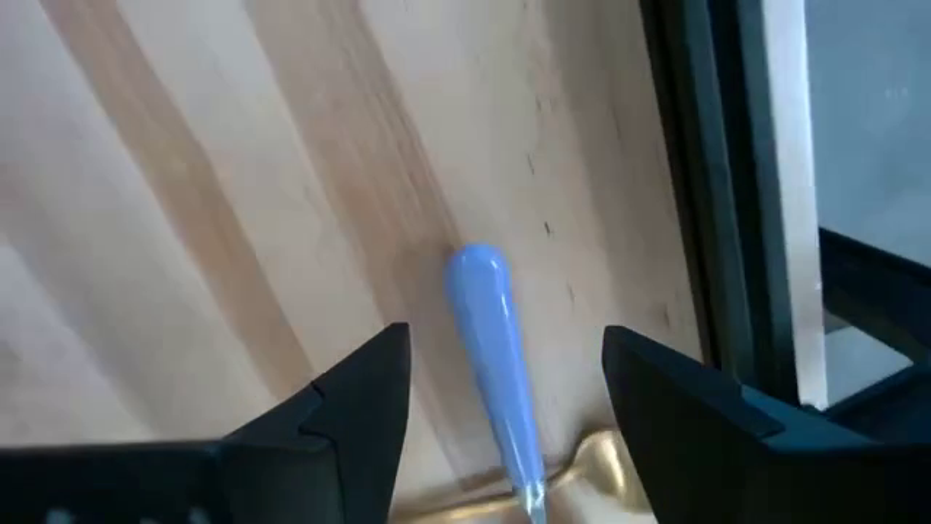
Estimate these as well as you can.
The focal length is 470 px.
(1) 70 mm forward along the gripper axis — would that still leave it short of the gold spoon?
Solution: no
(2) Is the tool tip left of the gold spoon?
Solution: yes
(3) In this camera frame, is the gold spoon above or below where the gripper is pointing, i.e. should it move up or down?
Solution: down
